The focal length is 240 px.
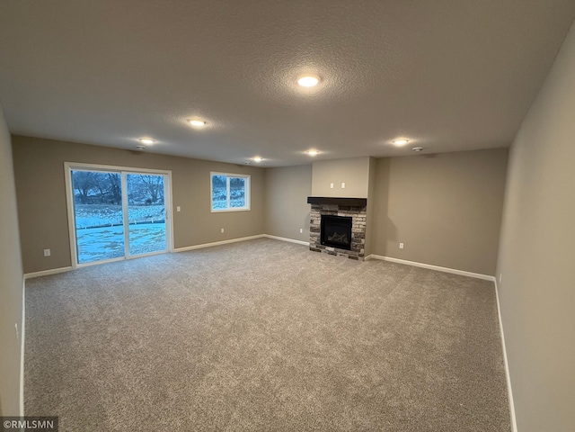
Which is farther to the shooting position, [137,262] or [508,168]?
[137,262]

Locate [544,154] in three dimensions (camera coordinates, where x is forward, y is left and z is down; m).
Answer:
(1.60, -1.75, -0.42)

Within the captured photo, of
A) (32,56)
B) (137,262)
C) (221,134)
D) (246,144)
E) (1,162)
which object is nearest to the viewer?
(32,56)

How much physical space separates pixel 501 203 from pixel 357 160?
2687mm

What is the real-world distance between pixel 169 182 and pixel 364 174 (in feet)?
15.0

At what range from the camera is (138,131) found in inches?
135

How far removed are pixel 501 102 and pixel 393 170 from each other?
314cm

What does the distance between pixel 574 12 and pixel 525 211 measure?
1.51 meters

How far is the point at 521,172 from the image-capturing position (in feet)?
7.98

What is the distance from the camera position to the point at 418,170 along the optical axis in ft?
16.1

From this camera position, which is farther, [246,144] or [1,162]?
[246,144]

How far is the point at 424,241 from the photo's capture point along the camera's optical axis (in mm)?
4887

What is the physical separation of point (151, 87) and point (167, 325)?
2.44 meters

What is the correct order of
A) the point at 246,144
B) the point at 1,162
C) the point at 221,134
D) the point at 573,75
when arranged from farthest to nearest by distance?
1. the point at 246,144
2. the point at 221,134
3. the point at 1,162
4. the point at 573,75

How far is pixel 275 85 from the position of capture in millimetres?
1872

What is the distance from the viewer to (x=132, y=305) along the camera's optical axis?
3123mm

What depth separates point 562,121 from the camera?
125 centimetres

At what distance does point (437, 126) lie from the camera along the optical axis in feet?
9.42

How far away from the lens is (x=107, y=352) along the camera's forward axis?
2.23 m

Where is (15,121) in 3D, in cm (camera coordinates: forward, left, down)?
(300, 347, -120)

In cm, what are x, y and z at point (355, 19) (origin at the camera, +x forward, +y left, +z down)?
(114, -33, -95)

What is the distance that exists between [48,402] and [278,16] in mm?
2897

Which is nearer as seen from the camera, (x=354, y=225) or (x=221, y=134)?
(x=221, y=134)
